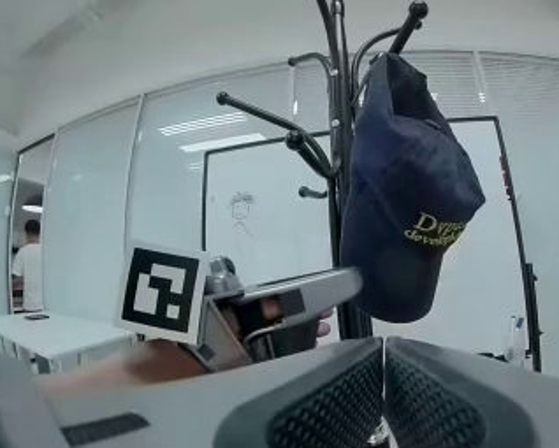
1. Of the two, the surface at column 514, row 311 and the surface at column 292, row 164, which one is farther back?
surface at column 292, row 164
2. Is the surface at column 480, row 9 nearer the camera than the surface at column 435, row 339, or is it the reverse?
surface at column 435, row 339
3. Give me the range from the camera to the surface at column 215, row 341. (in inches) Number only.
7.7
4. Let me know the depth of the surface at column 450, row 415. (in inches) Number only.
2.1
5. Compute the depth of the surface at column 364, row 280 in camera coordinates. (in inches) Number only.
9.3
6. Can you measure the surface at column 450, row 415 to the surface at column 480, row 9 (inches)? Number only.
82.8
